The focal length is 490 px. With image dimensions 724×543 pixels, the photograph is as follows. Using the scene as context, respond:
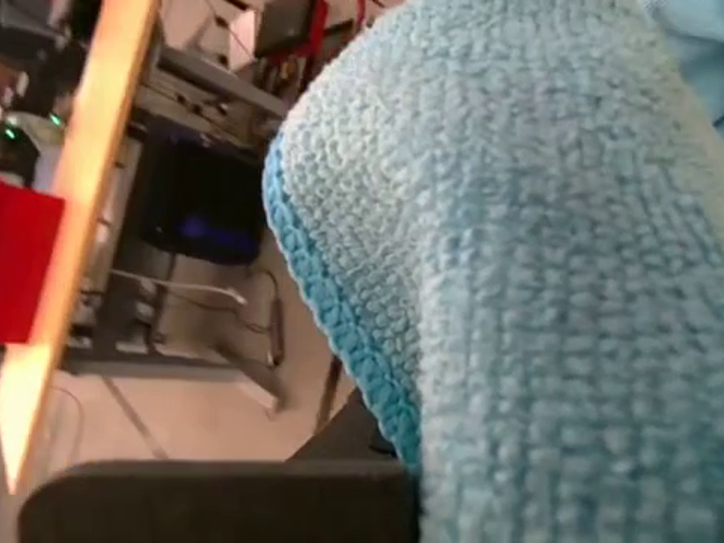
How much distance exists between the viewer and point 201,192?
2308mm

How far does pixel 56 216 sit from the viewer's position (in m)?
1.730

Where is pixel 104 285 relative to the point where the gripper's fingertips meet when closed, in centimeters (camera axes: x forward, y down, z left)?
(218.7, 4.6, 120.0)

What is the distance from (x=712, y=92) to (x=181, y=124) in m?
2.449

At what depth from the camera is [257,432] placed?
7.082 feet

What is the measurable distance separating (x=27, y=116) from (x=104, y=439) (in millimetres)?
2239

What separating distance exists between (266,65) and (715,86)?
7.790 ft

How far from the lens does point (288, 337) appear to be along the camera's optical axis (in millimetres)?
2146

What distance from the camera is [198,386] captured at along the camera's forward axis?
2.638m

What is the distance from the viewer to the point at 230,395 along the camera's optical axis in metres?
2.391

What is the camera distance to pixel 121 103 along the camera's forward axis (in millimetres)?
1499

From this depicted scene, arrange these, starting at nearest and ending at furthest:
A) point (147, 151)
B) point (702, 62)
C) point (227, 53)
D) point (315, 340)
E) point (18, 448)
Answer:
point (702, 62)
point (18, 448)
point (315, 340)
point (147, 151)
point (227, 53)

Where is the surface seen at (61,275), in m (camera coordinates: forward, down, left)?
(1.614, 0.012, 0.974)

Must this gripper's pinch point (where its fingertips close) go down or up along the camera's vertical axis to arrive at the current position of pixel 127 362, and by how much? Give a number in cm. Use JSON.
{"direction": "down", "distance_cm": 35.2}

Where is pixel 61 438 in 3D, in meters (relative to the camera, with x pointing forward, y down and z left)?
(4.130, 1.390, 2.504)

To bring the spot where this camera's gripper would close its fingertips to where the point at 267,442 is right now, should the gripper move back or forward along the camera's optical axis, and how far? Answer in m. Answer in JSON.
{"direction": "forward", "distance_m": 1.979}

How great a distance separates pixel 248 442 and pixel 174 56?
1.621 m

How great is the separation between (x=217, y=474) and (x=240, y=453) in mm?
2391

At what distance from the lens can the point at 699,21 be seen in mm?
253

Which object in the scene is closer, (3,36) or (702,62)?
(702,62)

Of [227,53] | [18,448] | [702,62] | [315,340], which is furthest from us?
[227,53]

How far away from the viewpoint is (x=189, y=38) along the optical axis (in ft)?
10.004

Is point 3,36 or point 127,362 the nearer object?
point 127,362

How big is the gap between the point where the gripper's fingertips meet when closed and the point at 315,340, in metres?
1.924

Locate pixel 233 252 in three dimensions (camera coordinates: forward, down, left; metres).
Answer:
(2.413, -0.092, 0.626)

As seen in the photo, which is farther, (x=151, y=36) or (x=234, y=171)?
(x=234, y=171)

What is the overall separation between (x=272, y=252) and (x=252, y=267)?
0.573ft
